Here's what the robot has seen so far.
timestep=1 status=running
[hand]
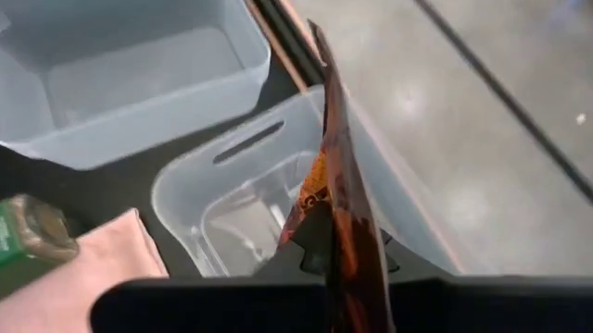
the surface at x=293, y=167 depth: 0.26 m
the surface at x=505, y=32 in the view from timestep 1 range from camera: 1.55 m
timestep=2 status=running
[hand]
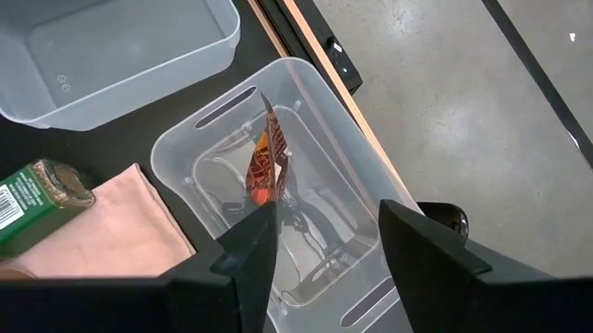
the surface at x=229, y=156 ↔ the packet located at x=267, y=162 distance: 0.08 m
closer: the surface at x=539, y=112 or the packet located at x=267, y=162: the packet located at x=267, y=162
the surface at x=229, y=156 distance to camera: 0.29 m
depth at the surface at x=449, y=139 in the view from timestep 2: 1.24 m
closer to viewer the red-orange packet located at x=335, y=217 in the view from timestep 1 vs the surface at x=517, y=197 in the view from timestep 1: the red-orange packet located at x=335, y=217 in the view from timestep 1
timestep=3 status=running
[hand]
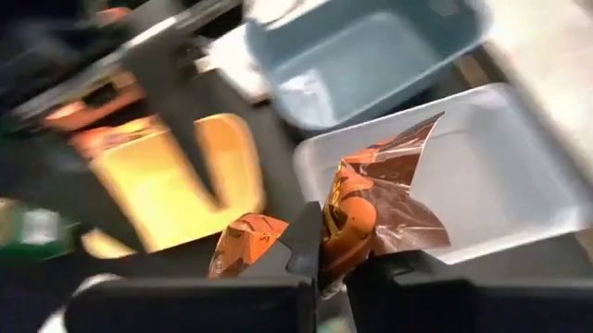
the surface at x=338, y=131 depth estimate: 0.26 m
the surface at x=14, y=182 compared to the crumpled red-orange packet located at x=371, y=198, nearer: the crumpled red-orange packet located at x=371, y=198
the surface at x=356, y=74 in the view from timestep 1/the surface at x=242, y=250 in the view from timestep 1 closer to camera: the surface at x=242, y=250 in the view from timestep 1
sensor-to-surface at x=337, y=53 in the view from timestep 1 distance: 1.37 m
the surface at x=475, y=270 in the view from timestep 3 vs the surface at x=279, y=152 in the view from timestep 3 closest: the surface at x=475, y=270 in the view from timestep 3
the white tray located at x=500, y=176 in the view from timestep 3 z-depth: 0.28 m
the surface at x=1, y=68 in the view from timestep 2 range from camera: 0.23 m
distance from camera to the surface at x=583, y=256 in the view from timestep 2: 1.26 m
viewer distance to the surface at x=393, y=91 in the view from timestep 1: 1.33 m
